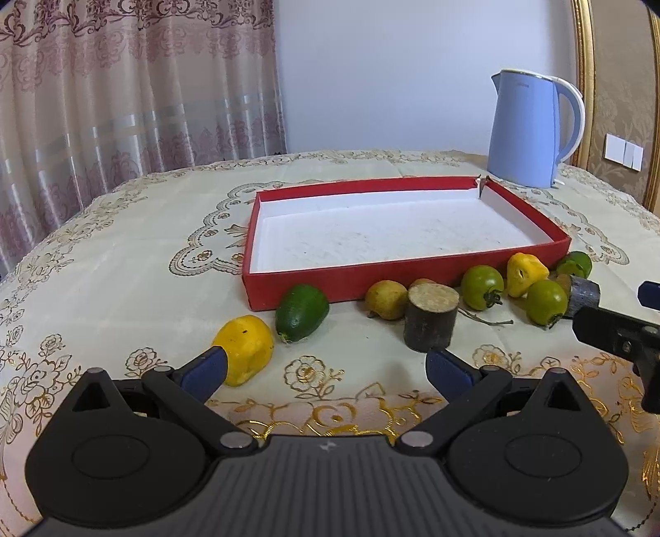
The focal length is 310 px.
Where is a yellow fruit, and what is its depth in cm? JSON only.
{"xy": [244, 349], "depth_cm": 17.1}
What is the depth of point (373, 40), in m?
0.99
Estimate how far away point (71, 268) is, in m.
0.31
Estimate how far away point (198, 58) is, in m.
0.81
